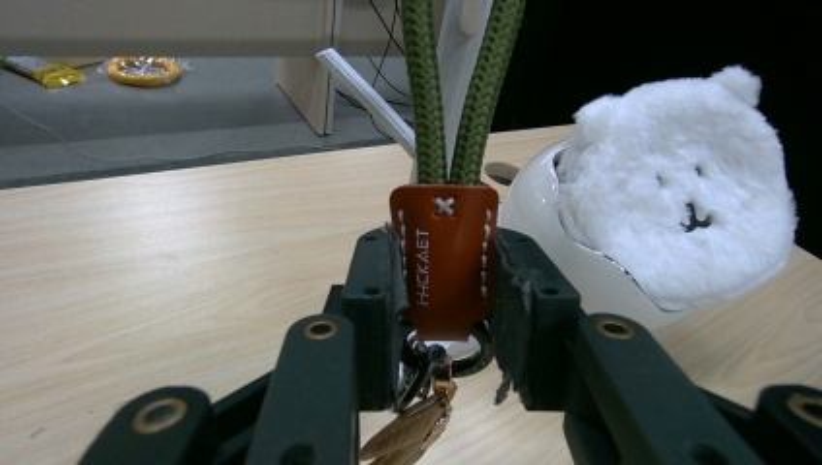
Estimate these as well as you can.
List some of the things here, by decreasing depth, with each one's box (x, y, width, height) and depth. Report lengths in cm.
yellow tape roll: [109, 56, 71, 31], 164.9 cm
yellow plastic package: [0, 56, 85, 33], 156.0 cm
white plush toy: [551, 66, 246, 246], 23.6 cm

